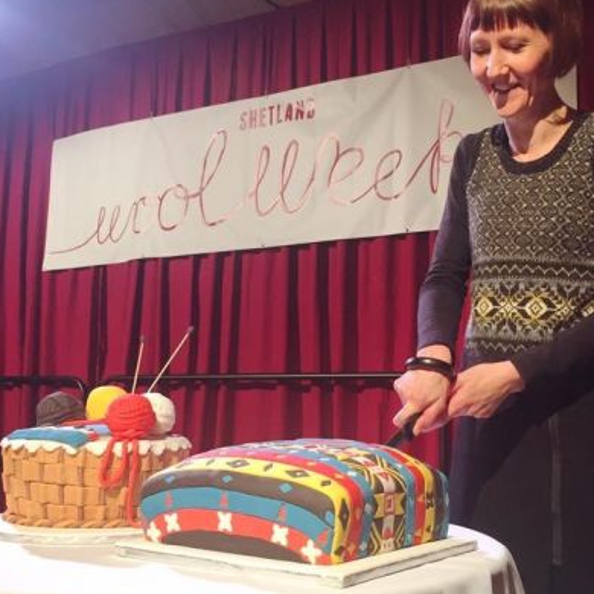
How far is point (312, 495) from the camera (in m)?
0.731
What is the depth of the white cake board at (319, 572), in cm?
70.3
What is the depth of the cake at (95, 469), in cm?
83.5
